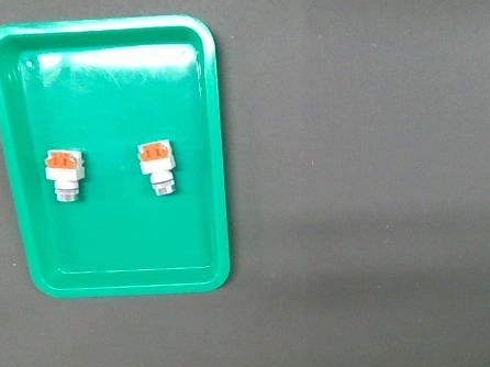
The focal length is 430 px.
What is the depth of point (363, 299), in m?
0.595
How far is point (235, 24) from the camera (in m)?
0.493
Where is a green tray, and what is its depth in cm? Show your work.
Location: (100, 87)
Edge pixels: (97, 20), (115, 295)
Span in the image = √((115 − 97)² + (295 − 20)²) = 276 px
Actual span ≈ 33.3 cm
Distance = focal length × actual span ÷ span in the image = 430 × 33.3 ÷ 276 = 51.9 cm
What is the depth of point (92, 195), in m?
0.553
